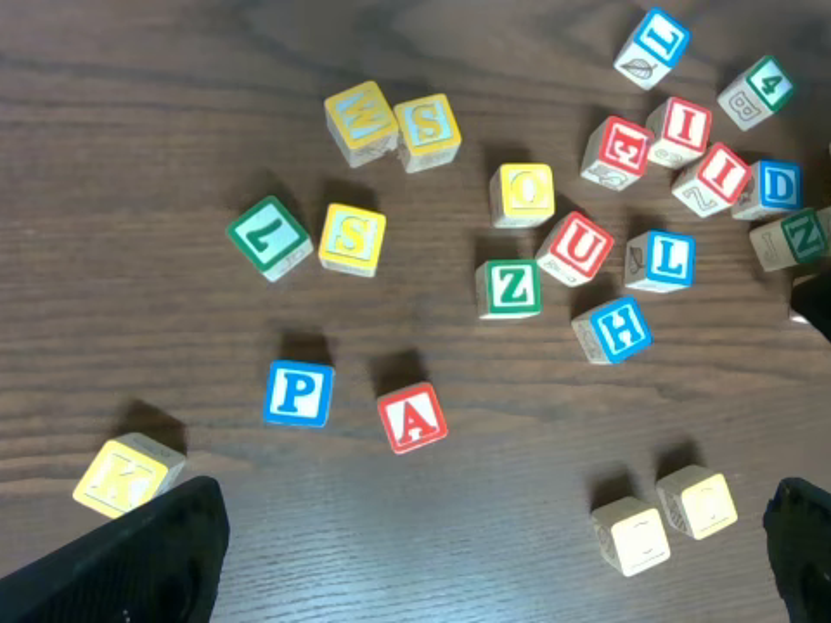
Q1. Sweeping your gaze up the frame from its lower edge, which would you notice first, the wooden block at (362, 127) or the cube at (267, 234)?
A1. the cube

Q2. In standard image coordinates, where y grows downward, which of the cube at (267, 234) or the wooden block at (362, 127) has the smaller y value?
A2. the wooden block

